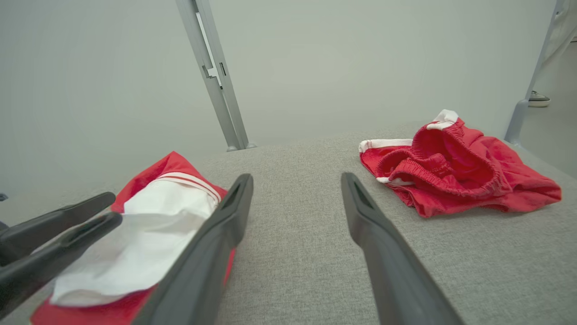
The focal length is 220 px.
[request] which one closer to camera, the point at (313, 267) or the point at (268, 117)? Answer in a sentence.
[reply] The point at (313, 267) is nearer.
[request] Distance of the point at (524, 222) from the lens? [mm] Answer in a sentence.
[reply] I'd say 201 mm.
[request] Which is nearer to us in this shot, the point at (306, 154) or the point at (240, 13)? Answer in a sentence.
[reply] That would be the point at (306, 154).
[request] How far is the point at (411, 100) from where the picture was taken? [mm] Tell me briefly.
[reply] 685 mm from the camera.
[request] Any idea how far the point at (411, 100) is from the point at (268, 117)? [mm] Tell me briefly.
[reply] approx 448 mm
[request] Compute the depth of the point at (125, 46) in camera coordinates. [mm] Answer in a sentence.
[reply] The depth is 592 mm.
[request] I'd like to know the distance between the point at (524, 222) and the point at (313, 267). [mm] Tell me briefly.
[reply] Close to 203 mm.
